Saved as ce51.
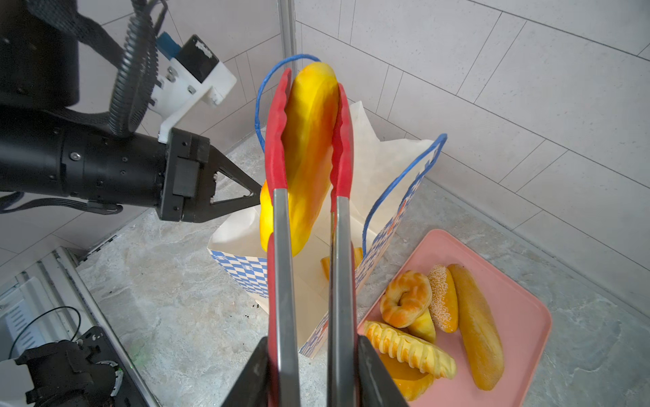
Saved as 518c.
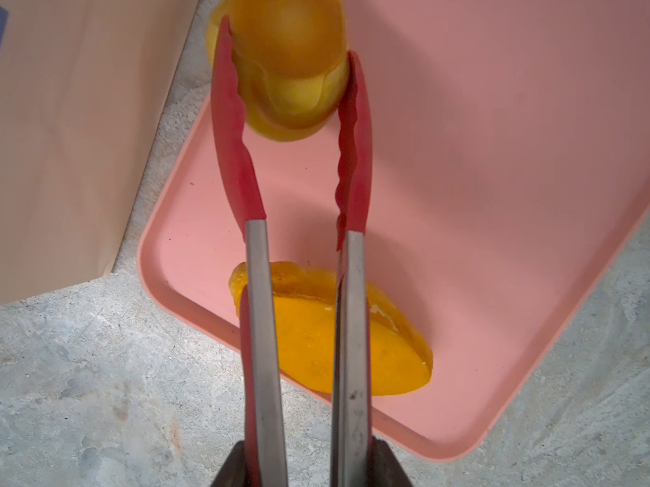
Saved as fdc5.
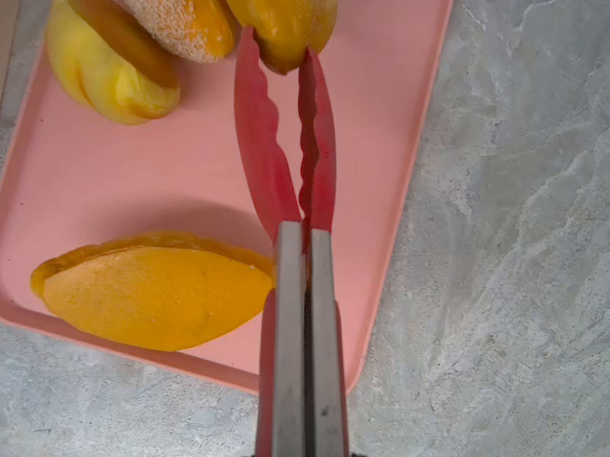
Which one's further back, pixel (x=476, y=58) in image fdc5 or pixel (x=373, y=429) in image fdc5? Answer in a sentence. Pixel (x=476, y=58) in image fdc5, it's more distant.
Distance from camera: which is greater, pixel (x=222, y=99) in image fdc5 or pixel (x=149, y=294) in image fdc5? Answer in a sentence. That would be pixel (x=222, y=99) in image fdc5.
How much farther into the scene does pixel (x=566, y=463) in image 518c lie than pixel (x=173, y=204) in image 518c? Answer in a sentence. Depth difference is 4.2 centimetres.
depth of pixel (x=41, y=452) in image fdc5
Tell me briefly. About 23.9 centimetres from the camera.
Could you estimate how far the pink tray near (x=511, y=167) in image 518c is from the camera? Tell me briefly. 21.8 centimetres from the camera.
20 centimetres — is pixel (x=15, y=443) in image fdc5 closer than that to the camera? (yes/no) no
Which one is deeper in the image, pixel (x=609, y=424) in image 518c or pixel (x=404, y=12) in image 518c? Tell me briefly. Pixel (x=609, y=424) in image 518c, by depth.
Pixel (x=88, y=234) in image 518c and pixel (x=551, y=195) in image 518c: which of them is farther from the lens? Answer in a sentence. Pixel (x=551, y=195) in image 518c is the farther one.
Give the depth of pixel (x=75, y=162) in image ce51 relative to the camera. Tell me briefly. 15.5 centimetres or so.
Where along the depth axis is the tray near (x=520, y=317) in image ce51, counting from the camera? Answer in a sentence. It's about 45.1 centimetres away.
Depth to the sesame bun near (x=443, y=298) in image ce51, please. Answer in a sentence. Its depth is about 41.1 centimetres.
